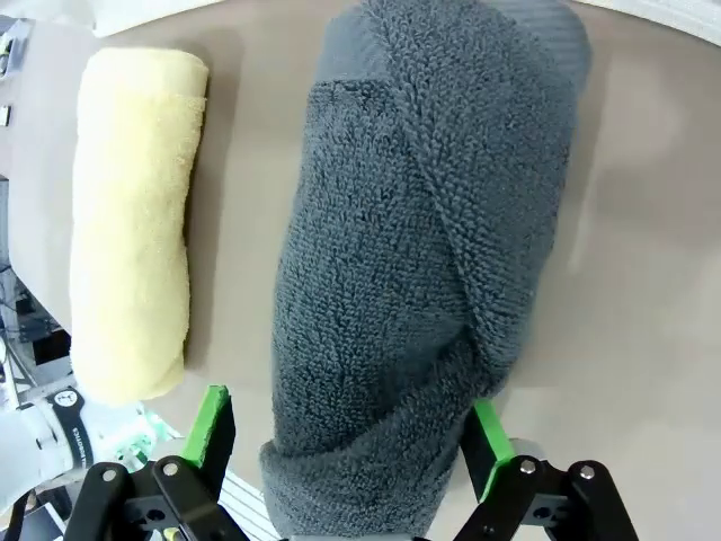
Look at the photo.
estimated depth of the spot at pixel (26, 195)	43 cm
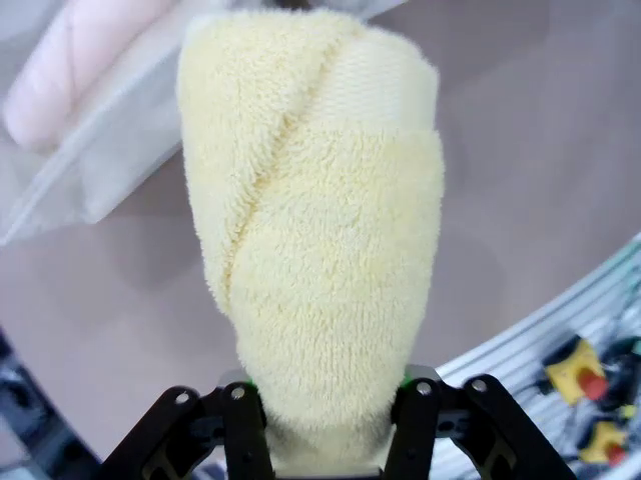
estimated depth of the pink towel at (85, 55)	24 cm
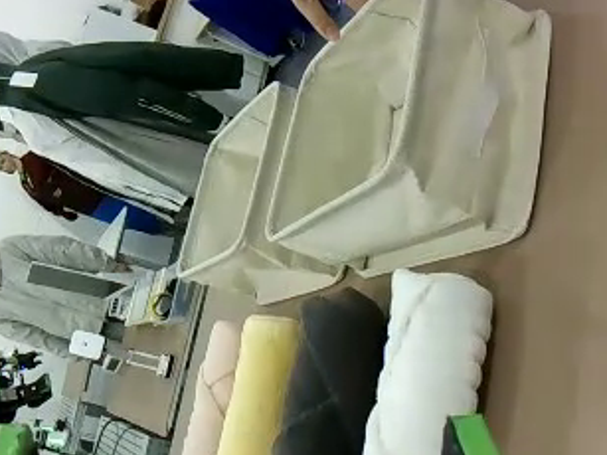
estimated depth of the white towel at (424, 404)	50 cm
